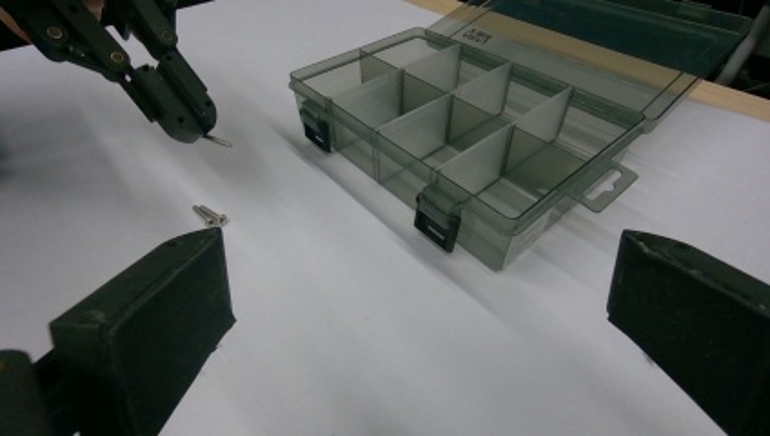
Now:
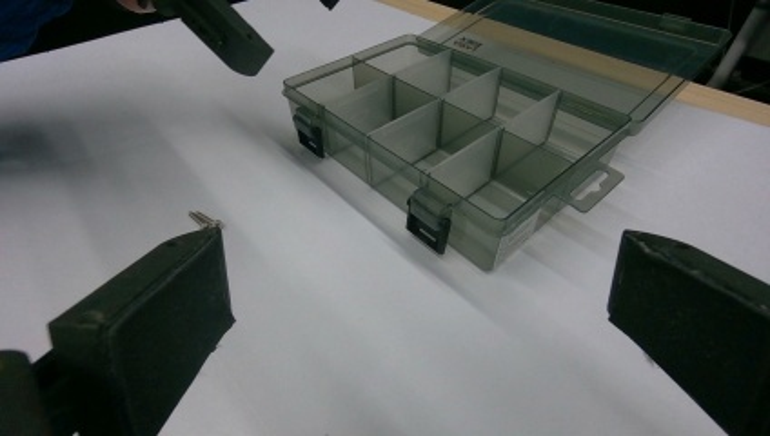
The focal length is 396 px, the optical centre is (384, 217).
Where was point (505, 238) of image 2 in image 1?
[516, 238]
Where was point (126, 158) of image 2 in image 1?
[129, 150]
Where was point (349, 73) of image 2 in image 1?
[356, 66]
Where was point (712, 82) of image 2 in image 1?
[720, 81]
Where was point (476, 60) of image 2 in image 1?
[486, 55]
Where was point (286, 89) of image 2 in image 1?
[292, 82]
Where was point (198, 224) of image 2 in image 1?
[203, 218]
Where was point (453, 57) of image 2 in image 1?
[462, 51]
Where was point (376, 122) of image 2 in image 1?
[385, 117]
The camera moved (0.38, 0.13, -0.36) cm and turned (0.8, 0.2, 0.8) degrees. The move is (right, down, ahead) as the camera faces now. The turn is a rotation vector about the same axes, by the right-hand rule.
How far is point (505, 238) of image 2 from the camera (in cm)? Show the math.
In image 1: (516, 238)
Lens distortion: small
With the camera's turn undone = (516, 238) rotated by (-0.8, -0.2, -0.8) degrees = (515, 242)
Disparity in x = 515 − 505 = 10 px
Pixels from centre = 515 − 384 = 131 px
Depth = (focal length × move right − pixels from centre × move ahead) / disparity = (396 × 0.38 − 131 × (-0.36)) / 10 = (150.48 − (-47.16)) / 10 = 197.64 / 10 = 19.8 cm
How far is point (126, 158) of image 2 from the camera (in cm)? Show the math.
In image 1: (129, 150)
Lens distortion: small
With the camera's turn undone = (129, 150) rotated by (-0.8, -0.2, -0.8) degrees = (127, 159)
Disparity in x = 127 − 126 = 1 px, too small to triangulate
Depth ≈ 29.4 cm
